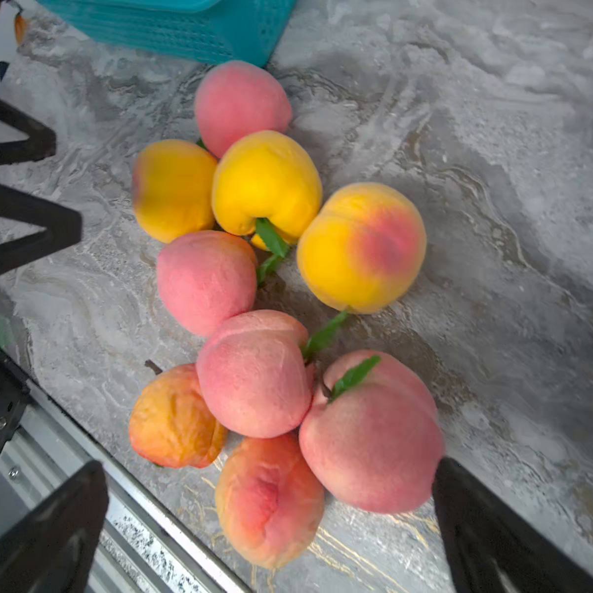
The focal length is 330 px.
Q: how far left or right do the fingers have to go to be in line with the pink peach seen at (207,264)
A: 5 centimetres left
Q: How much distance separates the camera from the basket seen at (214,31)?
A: about 28 centimetres
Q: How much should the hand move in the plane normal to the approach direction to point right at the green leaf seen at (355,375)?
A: 4 centimetres right, 3 centimetres down
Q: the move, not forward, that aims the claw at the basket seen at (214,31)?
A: 5 centimetres left, 14 centimetres up
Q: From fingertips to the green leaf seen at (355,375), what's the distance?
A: about 10 centimetres
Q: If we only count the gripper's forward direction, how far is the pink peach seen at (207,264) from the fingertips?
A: about 15 centimetres
